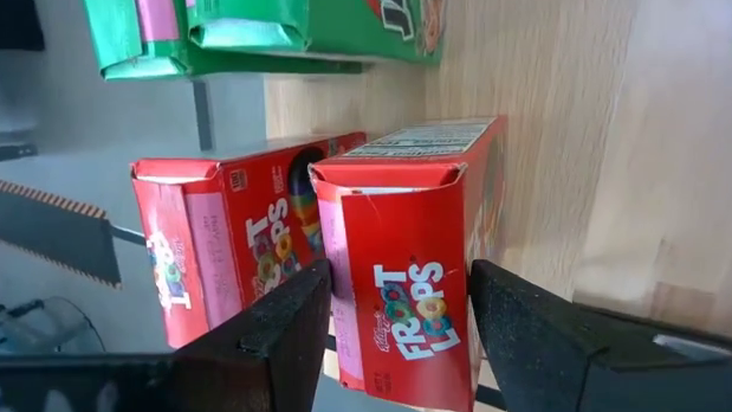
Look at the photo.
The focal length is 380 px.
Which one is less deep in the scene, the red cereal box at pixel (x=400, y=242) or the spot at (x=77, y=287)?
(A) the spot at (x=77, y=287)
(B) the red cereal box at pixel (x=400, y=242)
(B)
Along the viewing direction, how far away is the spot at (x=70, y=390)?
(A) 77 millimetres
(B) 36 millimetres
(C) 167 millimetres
(B)
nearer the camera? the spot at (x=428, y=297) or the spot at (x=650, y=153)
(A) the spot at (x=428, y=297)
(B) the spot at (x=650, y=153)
(A)
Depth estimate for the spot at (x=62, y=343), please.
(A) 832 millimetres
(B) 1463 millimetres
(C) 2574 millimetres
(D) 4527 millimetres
(C)
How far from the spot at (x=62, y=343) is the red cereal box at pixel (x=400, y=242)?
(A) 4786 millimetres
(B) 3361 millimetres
(B)
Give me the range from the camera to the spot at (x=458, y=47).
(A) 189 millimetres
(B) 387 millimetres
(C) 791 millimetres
(A)
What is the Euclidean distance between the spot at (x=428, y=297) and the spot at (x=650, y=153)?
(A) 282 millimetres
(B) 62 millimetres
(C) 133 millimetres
(A)
